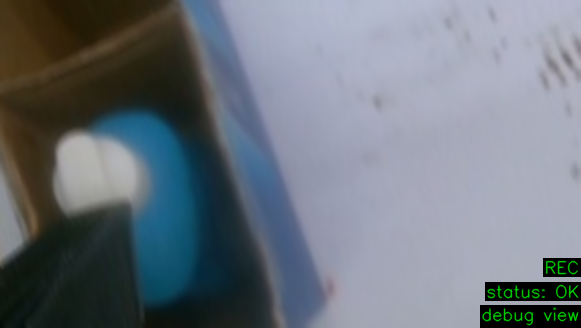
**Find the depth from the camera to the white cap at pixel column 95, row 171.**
Approximately 8.0 inches

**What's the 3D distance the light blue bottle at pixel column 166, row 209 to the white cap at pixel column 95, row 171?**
Approximately 1.4 inches

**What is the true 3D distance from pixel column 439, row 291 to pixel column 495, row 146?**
Approximately 4.2 inches

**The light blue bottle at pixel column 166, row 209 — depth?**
Approximately 8.9 inches

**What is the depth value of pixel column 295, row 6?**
Approximately 16.2 inches

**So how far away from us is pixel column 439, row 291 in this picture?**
Approximately 14.5 inches

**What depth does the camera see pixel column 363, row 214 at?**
Approximately 15.1 inches

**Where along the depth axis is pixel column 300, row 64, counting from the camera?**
Approximately 16.0 inches

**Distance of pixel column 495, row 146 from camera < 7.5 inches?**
No

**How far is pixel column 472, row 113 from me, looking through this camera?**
Approximately 15.1 inches

